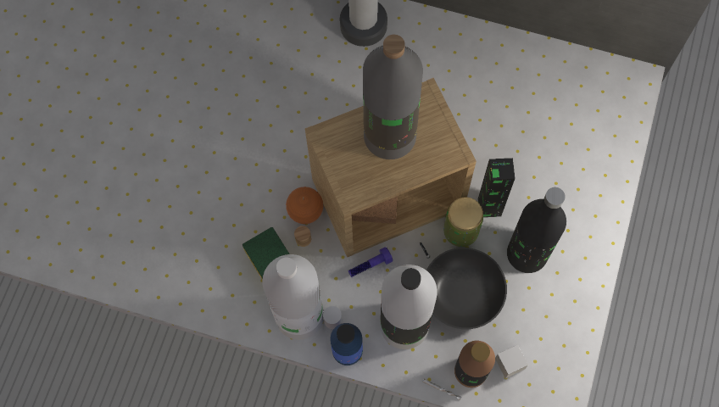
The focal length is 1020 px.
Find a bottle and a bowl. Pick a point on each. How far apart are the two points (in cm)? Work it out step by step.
Bottle: at (347, 343), depth ~ 169.0 cm
Bowl: at (467, 287), depth ~ 184.1 cm
Difference across the image ~ 23.1 cm
Depth difference = 184.1 - 169.0 = 15.1 cm
Total distance = sqrt(difference across the image**2 + depth difference**2) = sqrt(23.1**2 + 15.1**2) = 27.6 cm
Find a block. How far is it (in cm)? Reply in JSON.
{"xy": [511, 361], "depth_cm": 175.8}
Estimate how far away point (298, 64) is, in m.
2.005
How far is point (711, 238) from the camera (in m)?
2.520
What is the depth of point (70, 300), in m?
2.483
